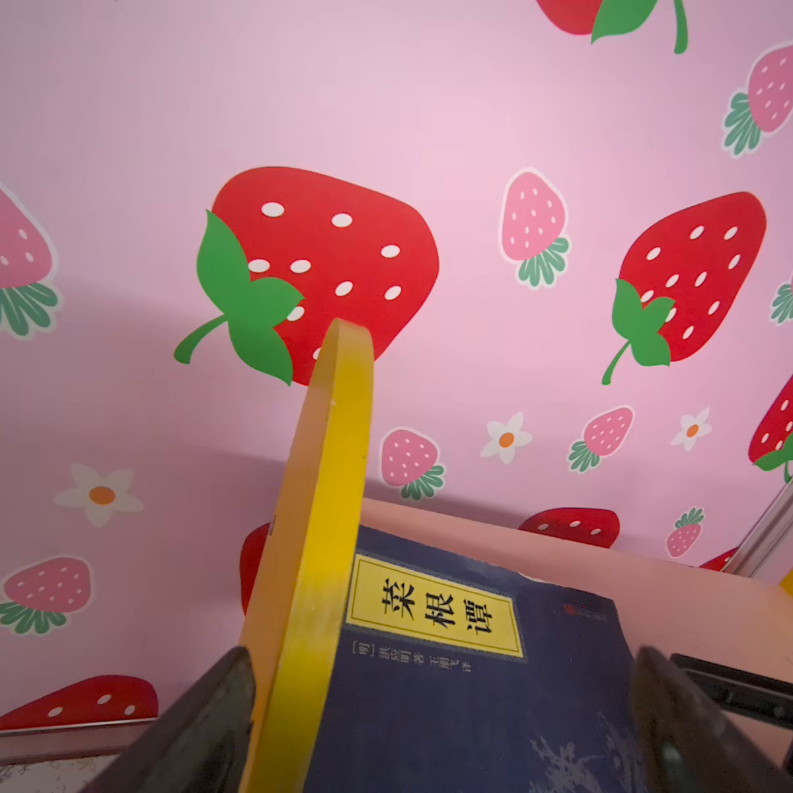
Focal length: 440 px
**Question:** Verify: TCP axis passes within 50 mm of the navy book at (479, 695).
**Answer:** Nope.

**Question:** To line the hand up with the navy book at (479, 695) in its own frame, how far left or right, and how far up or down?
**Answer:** Right: 16 mm, down: 102 mm.

